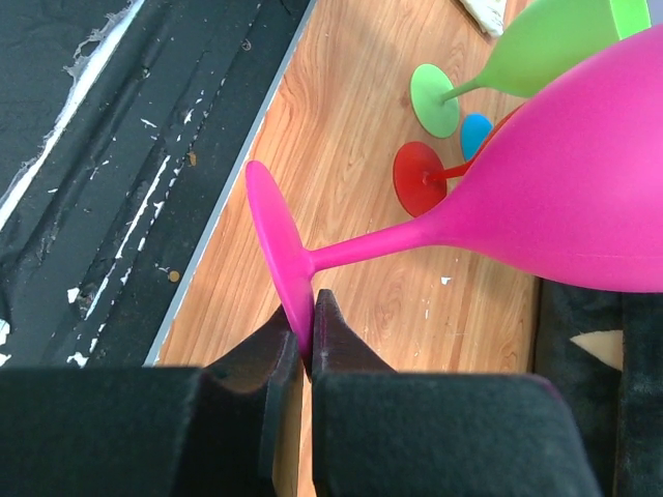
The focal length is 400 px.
* **point 56,185 range from camera (meters):** 0.204
* **depth order point 580,77 vs point 69,31 - farther:** point 69,31
* **closer to viewer point 268,468 vs point 215,286:** point 268,468
